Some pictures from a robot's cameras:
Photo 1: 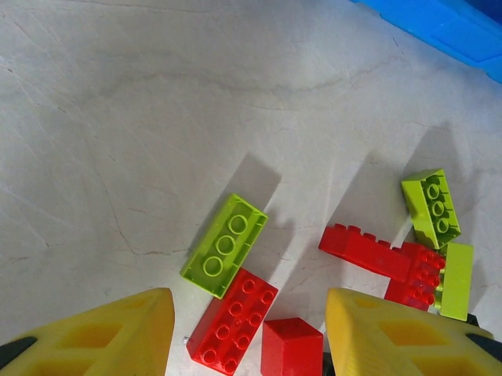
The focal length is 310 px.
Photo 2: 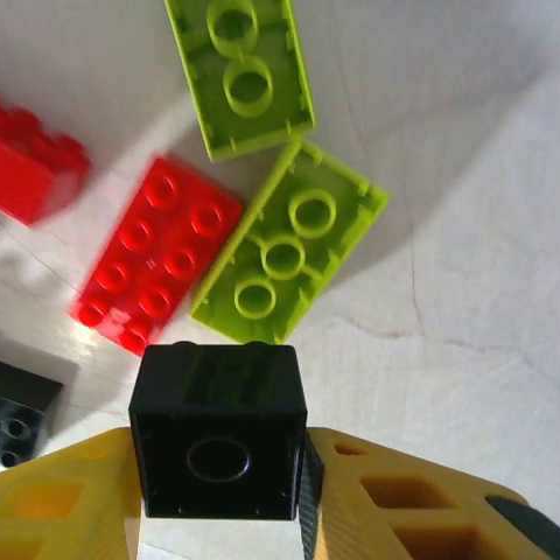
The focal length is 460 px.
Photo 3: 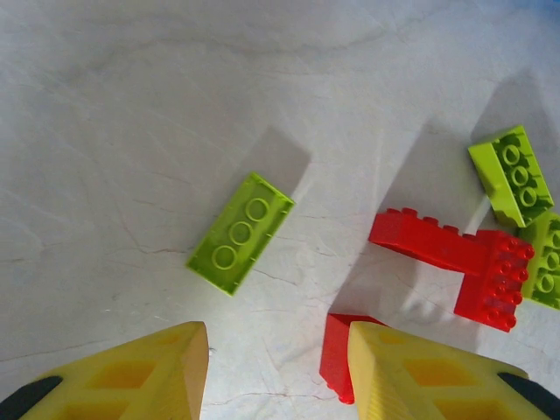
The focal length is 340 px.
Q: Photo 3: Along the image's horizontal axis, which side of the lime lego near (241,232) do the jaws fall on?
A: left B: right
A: B: right
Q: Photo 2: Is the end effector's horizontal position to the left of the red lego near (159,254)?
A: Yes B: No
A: B: No
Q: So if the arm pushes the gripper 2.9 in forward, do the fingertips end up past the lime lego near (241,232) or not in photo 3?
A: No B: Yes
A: A: No
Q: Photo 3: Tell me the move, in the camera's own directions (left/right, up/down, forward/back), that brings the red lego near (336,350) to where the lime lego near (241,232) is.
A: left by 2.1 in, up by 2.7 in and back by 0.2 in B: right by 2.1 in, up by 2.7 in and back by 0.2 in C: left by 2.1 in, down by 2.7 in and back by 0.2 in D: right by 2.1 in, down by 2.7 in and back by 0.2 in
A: A: left by 2.1 in, up by 2.7 in and back by 0.2 in
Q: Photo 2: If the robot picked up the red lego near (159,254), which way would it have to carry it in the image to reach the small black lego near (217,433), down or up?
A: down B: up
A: A: down
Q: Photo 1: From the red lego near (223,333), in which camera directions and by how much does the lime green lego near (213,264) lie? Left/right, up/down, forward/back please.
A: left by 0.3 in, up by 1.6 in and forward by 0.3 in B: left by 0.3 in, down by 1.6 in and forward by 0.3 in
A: A: left by 0.3 in, up by 1.6 in and forward by 0.3 in
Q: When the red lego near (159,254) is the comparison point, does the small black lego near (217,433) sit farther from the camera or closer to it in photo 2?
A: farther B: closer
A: B: closer
